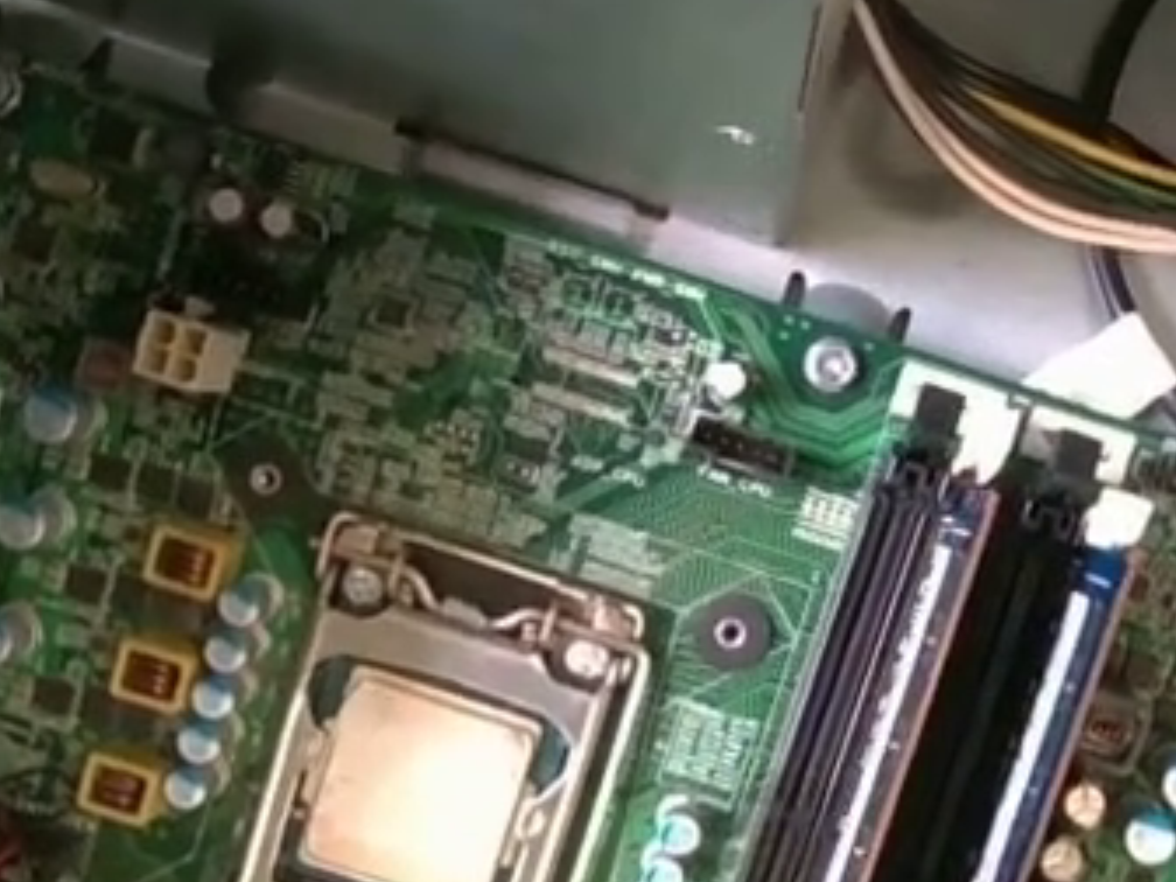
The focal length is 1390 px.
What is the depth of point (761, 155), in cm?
15.0
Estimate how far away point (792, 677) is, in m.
0.215
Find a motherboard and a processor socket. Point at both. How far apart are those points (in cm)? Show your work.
Motherboard: at (365, 624), depth ≈ 21.0 cm
Processor socket: at (456, 729), depth ≈ 21.0 cm
Offset across the image ≈ 2.1 cm
Depth offset = 21.0 - 21.0 = 0.0 cm
Straight-line distance = √(offset across the image² + depth offset²) = √(2.1² + 0.0²) = 2.1 cm
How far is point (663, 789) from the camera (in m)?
0.217
